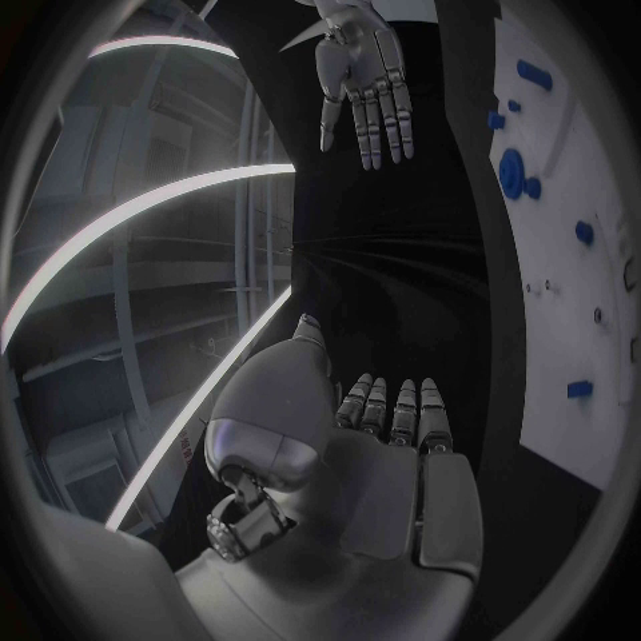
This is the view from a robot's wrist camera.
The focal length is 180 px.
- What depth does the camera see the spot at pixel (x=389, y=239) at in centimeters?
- Roughly 97.9 centimetres from the viewpoint.
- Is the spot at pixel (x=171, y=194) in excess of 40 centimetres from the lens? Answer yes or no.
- yes
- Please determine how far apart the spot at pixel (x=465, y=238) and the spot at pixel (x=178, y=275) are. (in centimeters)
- Roughly 244.1 centimetres.
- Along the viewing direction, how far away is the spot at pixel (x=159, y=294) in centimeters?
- The depth is 150.5 centimetres.
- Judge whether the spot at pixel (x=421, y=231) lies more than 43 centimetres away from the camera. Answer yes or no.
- yes
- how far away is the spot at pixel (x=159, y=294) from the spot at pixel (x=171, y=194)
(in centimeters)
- Somewhere around 100.3 centimetres.
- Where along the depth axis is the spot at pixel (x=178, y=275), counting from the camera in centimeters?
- 158.0 centimetres, roughly.
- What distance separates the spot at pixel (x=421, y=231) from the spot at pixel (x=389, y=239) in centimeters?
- roughly 18.8 centimetres
